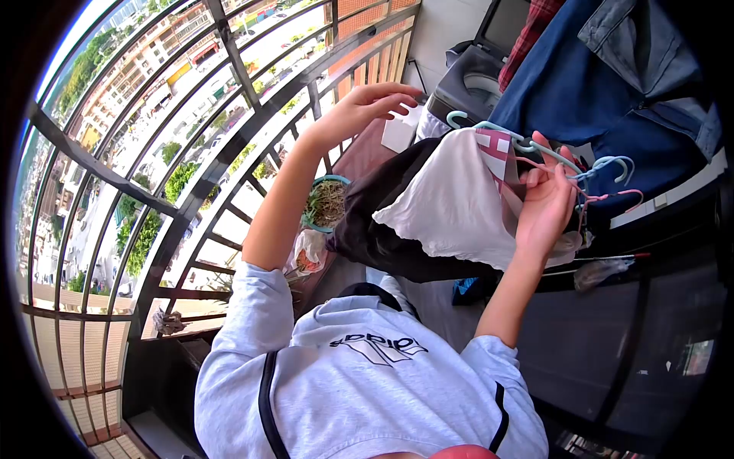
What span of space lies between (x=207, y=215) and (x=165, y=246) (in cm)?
18.9

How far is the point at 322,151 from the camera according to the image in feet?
0.997

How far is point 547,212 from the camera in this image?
0.719 ft

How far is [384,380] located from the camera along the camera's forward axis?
232mm

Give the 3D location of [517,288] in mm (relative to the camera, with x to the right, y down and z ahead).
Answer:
(202, 86, 285)

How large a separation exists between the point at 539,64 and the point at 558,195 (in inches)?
9.59

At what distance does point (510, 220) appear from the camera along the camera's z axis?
1.007ft

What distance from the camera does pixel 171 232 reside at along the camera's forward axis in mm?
498

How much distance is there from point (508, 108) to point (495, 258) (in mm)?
314

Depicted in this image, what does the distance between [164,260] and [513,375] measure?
919 mm

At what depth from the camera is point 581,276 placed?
88.1 centimetres

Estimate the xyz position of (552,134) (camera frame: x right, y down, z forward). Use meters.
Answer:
(0.306, -0.162, 0.299)

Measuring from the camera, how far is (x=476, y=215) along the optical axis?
1.127 ft

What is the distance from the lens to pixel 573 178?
0.719 ft

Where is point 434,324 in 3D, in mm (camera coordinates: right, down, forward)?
(401, 653, 1491)

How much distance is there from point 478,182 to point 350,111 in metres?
0.189

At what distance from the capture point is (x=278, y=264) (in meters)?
0.348

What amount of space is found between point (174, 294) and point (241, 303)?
0.654 metres
